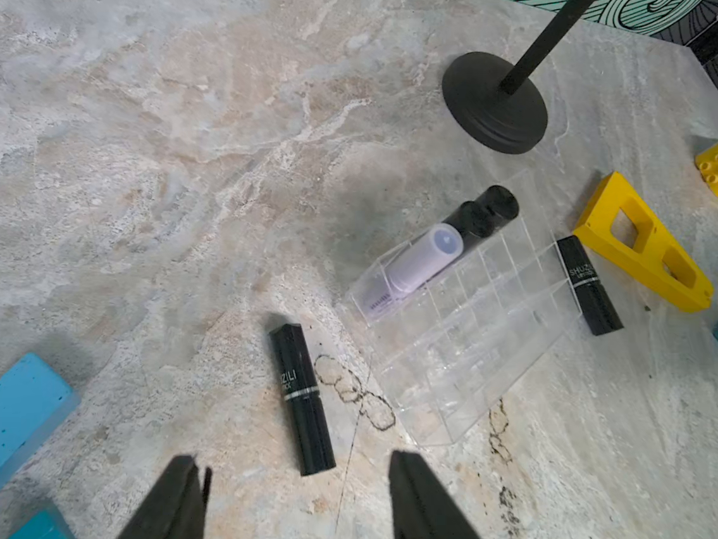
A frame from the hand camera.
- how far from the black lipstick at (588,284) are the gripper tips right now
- Around 33.9 centimeters to the black lipstick at (588,284).
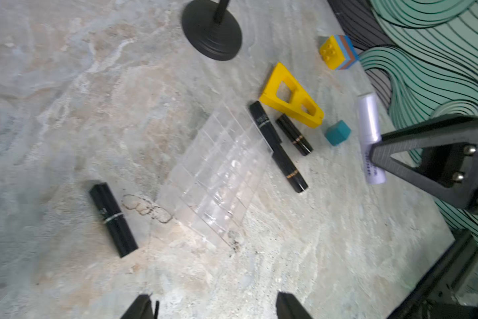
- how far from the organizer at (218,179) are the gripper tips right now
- Around 22.0 centimeters to the organizer at (218,179).
